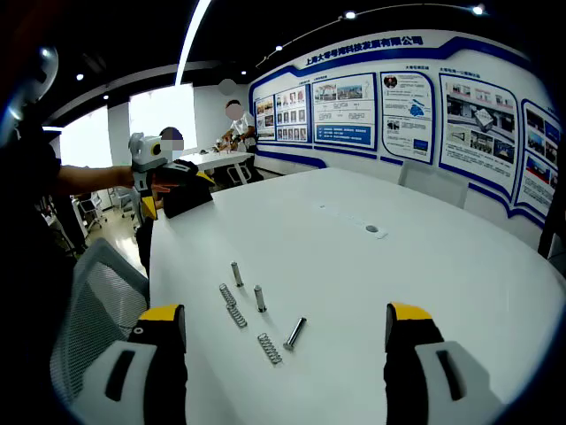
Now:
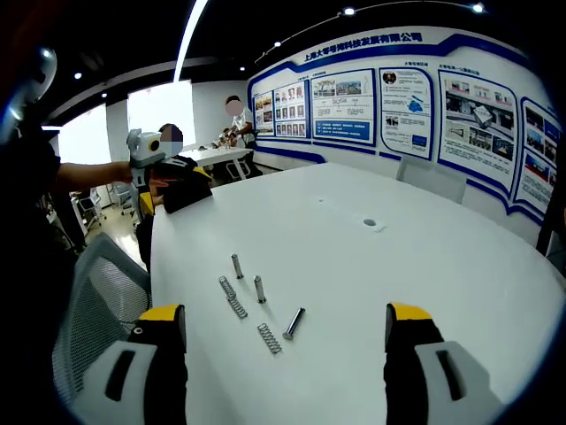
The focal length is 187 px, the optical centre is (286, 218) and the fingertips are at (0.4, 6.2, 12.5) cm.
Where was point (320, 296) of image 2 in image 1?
[321, 304]
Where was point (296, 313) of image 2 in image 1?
[297, 323]
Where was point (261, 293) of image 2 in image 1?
[261, 302]
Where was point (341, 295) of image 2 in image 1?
[343, 303]
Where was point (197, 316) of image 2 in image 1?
[198, 319]
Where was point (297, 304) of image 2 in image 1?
[298, 313]
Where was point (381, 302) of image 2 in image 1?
[382, 305]
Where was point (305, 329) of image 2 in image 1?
[306, 340]
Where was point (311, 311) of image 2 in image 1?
[311, 321]
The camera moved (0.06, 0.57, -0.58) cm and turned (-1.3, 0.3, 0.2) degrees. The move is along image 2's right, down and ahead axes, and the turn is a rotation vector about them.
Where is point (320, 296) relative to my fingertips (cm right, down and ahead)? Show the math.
Same point in image 1: (321, 304)
Lens distortion: small
Without the rotation = (321, 304) rotated by (1.3, -0.3, -0.2) degrees = (320, 299)
Shift in y = 299 − 296 = 3 px, too small to triangulate
Depth ≈ 30.8 cm
Right of the camera ≈ 6.0 cm
Down from the camera ≈ 13.7 cm
Offset = (right, down, depth) − fingertips = (6.0, 13.7, 30.8) − (0.4, 6.2, 12.5) = (5.6, 7.5, 18.3) cm
Between the fingers? no
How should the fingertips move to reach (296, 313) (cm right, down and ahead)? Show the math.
Same point in image 1: (297, 323)
Lens distortion: too large to triangulate
Depth ≈ 27.0 cm
Right of the camera ≈ 1.6 cm
Down from the camera ≈ 15.1 cm
Offset = (right, down, depth) − fingertips = (1.6, 15.1, 27.0) − (0.4, 6.2, 12.5) = (1.2, 8.9, 14.5) cm
Between the fingers? no
